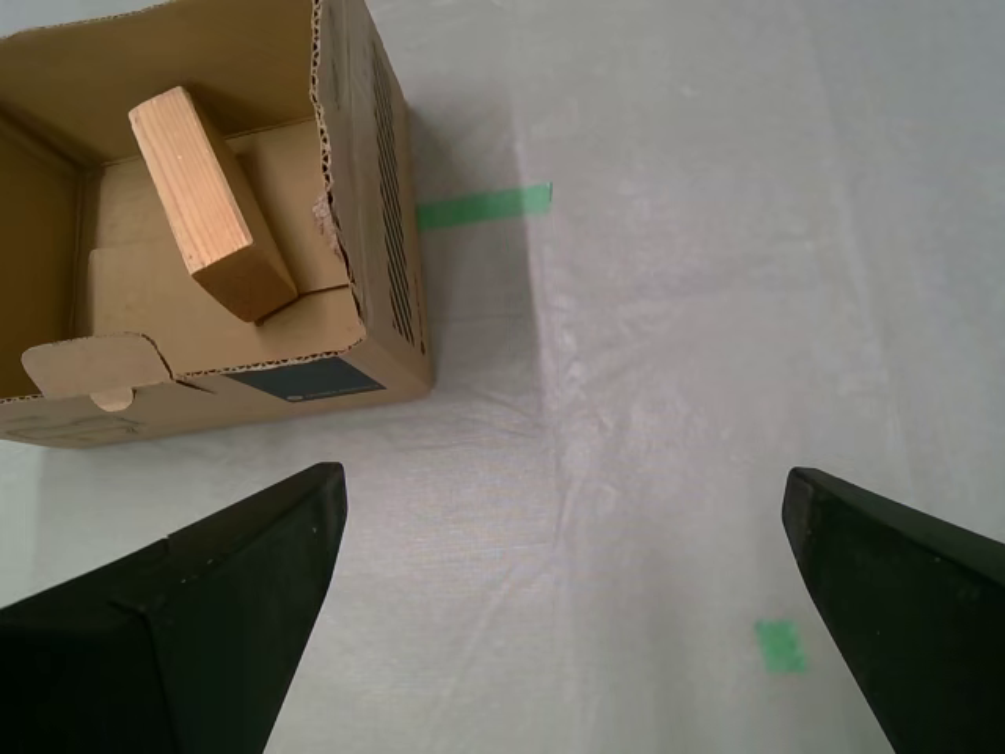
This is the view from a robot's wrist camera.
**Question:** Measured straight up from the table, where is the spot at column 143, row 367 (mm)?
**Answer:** 113

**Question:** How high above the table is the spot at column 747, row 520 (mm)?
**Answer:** 0

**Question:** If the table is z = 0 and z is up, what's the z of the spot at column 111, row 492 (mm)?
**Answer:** 0

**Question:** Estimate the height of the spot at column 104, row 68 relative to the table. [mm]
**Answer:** 78

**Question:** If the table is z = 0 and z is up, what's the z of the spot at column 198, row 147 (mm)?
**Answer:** 66

